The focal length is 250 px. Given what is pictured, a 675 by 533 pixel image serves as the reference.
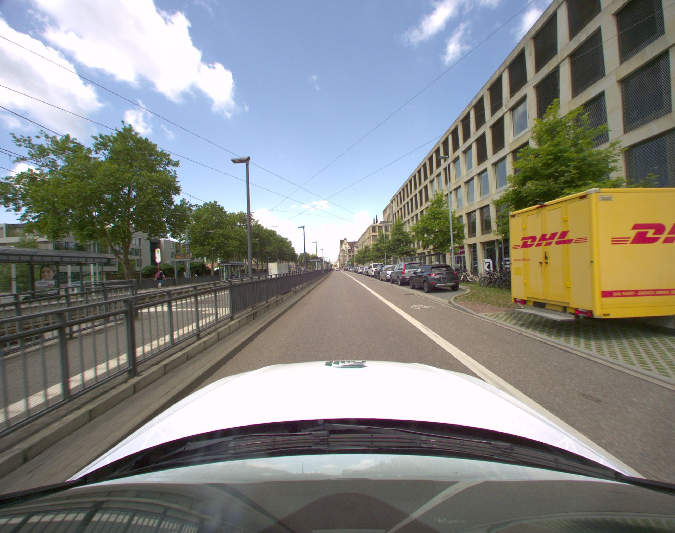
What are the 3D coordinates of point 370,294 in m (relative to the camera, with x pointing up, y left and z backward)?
(-1.57, -1.54, -13.77)

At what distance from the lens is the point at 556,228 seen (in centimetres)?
527

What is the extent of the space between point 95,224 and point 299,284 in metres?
24.5

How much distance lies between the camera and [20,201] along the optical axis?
83.2ft

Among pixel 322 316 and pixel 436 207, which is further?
pixel 436 207

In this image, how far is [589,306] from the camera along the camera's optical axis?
15.3 ft

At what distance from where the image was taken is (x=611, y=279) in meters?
4.58

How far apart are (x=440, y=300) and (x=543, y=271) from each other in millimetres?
4943

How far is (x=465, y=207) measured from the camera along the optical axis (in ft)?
100

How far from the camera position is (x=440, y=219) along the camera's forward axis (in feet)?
75.7

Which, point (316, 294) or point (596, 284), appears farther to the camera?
point (316, 294)

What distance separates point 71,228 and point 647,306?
40.9m

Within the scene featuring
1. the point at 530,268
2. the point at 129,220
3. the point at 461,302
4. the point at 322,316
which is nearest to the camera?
the point at 530,268

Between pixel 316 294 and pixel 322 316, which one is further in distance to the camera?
pixel 316 294

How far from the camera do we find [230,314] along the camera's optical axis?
602 cm

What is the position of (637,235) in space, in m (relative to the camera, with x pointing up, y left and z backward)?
(0.54, -5.47, -4.67)

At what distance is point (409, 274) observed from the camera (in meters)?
18.3

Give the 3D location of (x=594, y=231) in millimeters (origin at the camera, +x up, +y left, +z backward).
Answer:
(606, -4603, -4613)

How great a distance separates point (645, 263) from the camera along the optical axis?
15.3ft

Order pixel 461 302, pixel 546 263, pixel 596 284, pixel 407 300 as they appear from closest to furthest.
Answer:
1. pixel 596 284
2. pixel 546 263
3. pixel 461 302
4. pixel 407 300

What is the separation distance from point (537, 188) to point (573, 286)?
6468mm

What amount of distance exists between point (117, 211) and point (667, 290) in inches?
1562

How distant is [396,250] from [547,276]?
31870 millimetres
